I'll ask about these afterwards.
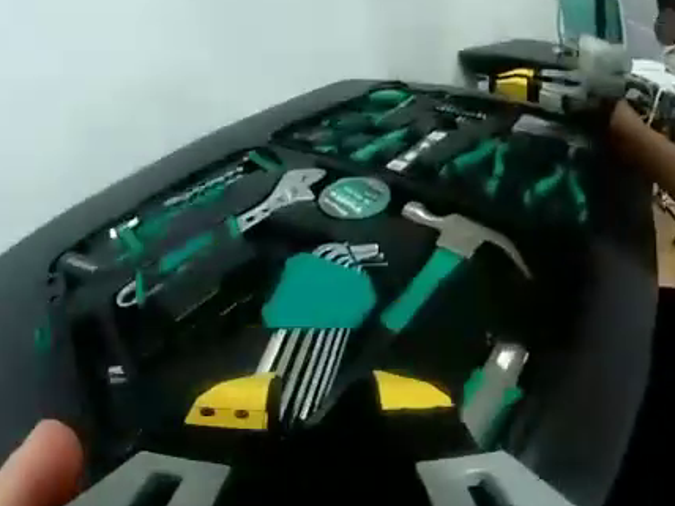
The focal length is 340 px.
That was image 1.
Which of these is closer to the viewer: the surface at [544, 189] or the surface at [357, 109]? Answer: The surface at [544, 189].
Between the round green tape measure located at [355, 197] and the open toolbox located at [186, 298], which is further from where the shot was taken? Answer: The round green tape measure.
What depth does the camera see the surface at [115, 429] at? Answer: 119 mm.
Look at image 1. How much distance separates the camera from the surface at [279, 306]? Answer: 179 mm.
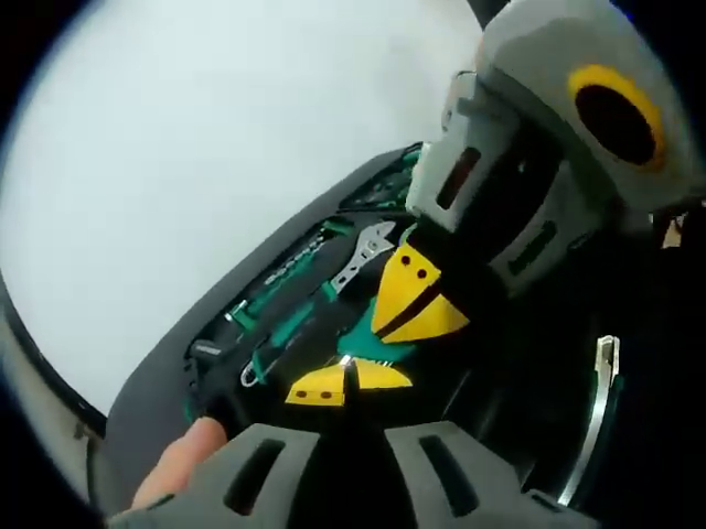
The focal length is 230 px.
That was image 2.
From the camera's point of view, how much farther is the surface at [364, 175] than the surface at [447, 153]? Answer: 459 mm.
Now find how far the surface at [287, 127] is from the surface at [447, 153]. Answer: 587 mm.
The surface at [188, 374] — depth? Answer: 180 mm.
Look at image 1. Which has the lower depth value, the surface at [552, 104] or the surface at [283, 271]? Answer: The surface at [283, 271].
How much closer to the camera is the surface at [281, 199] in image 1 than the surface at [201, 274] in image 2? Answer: 177 mm.
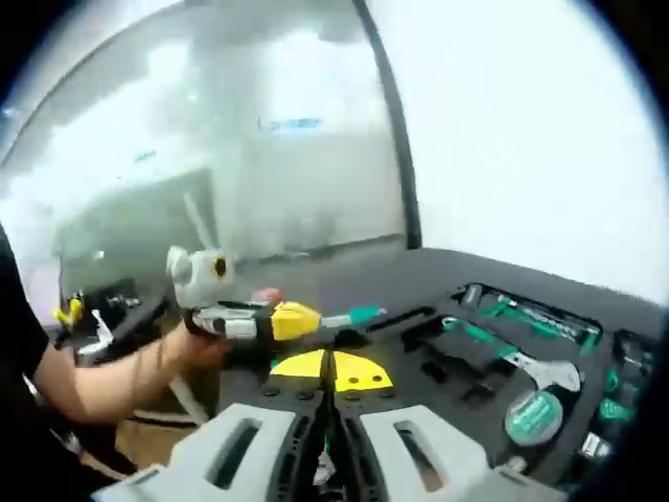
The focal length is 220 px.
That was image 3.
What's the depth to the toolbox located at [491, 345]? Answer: 175 mm.
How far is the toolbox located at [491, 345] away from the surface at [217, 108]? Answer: 991 mm.
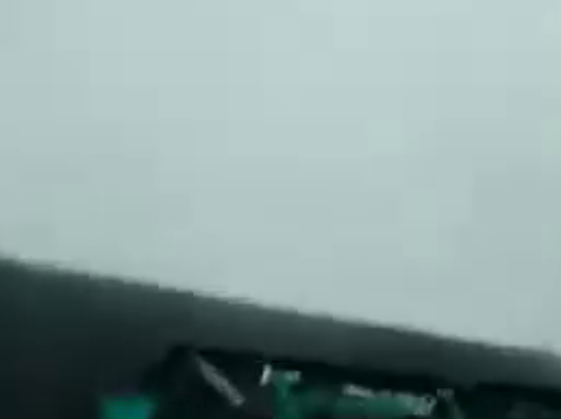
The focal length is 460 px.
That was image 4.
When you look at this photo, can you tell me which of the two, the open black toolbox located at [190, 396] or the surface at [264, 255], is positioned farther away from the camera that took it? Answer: The surface at [264, 255].
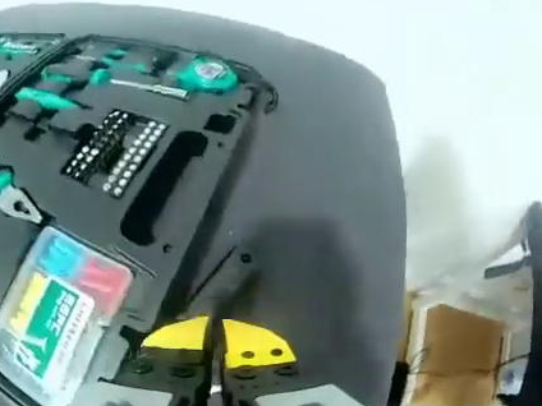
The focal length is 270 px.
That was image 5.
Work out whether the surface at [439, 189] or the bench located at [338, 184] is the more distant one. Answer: The surface at [439, 189].
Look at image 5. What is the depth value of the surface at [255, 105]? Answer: 270 mm.
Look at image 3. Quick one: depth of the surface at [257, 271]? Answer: 784 mm.
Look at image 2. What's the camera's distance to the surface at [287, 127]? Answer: 520 mm.
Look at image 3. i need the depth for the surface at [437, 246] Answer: 794 mm.
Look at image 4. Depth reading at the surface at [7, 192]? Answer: 562 mm.
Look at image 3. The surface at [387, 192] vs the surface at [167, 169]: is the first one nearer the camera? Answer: No.
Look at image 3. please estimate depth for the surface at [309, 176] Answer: 778 mm.
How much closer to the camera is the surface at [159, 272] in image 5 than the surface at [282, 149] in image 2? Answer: 383 mm.
